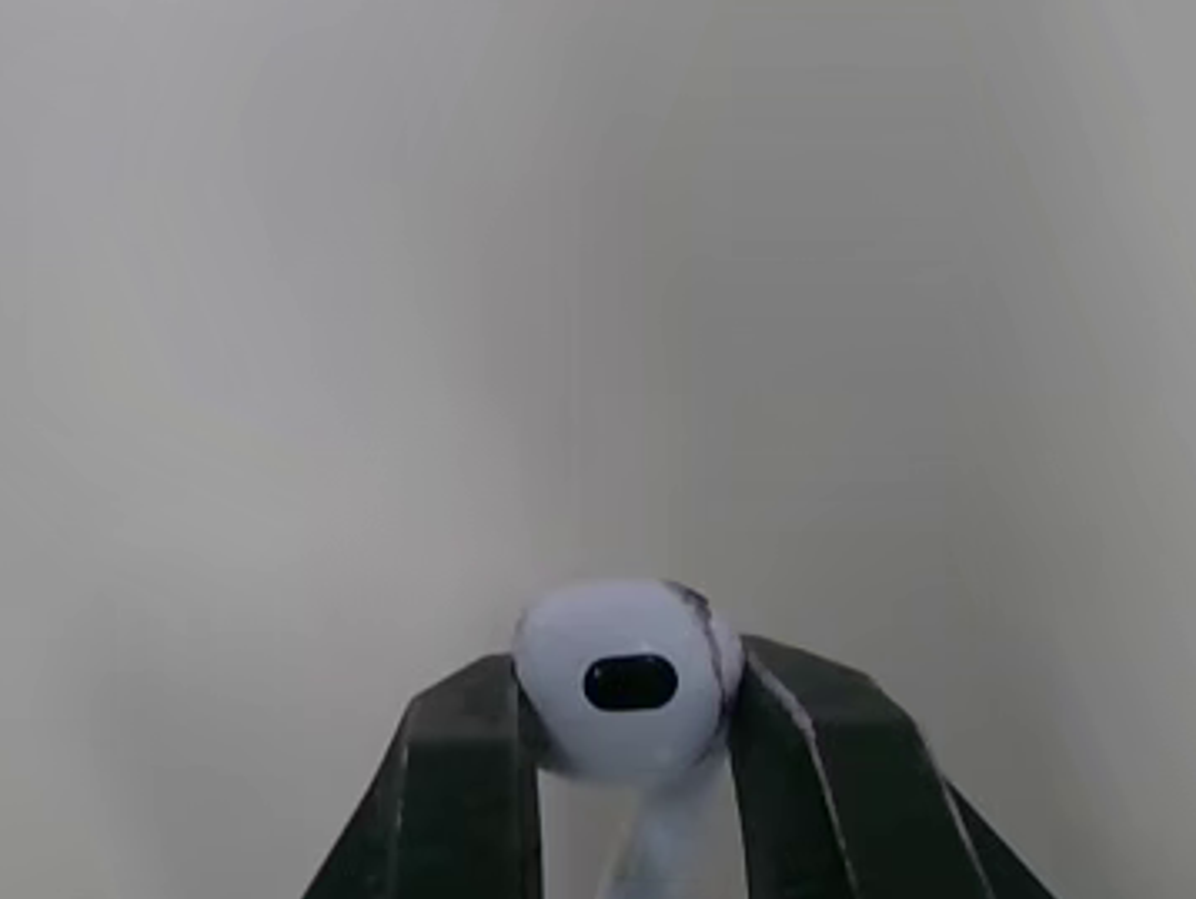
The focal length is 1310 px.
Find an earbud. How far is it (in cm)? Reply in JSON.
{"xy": [626, 663], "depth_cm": 9.6}
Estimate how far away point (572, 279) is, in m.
0.106
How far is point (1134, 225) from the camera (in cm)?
10.8
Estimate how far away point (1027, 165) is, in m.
0.107
